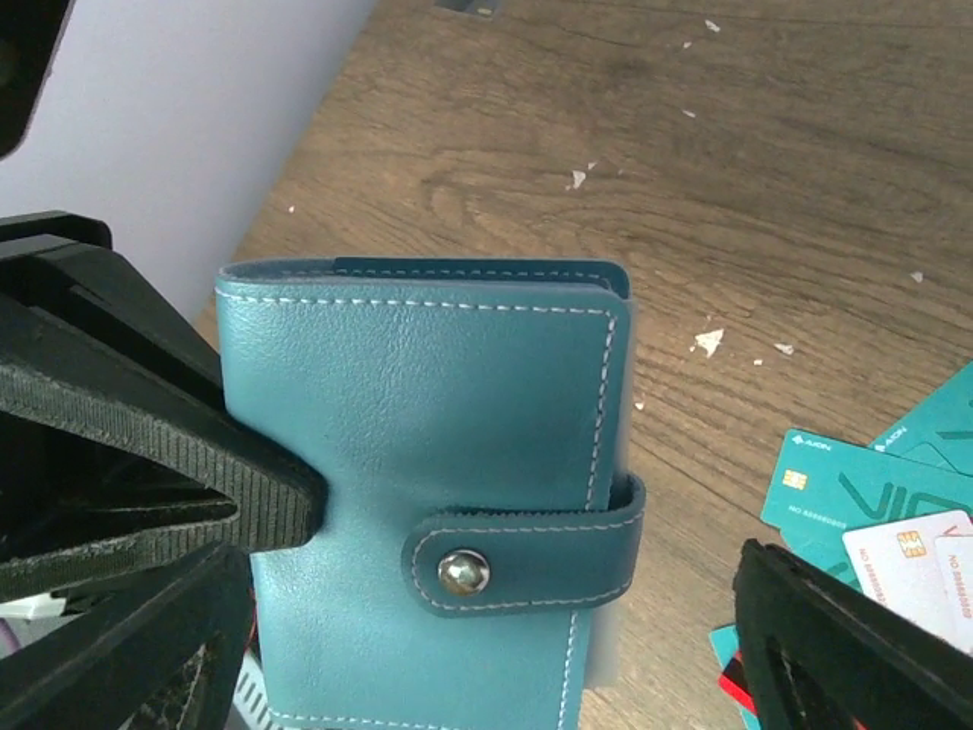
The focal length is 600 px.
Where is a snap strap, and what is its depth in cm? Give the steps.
Location: (472, 563)
Edges: (406, 582), (638, 536)
Apparent size = √((638 - 406)² + (582 - 536)²) = 237 px
Physical size ≈ 4.6 cm
Distance from the camera = focal length · physical size / apparent size = 600 · 4.6 / 237 = 11.6 cm
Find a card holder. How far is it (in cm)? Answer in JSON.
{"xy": [450, 391], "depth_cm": 10.8}
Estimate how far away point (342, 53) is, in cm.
70.3
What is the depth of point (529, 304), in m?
0.101
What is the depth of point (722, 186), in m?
0.386
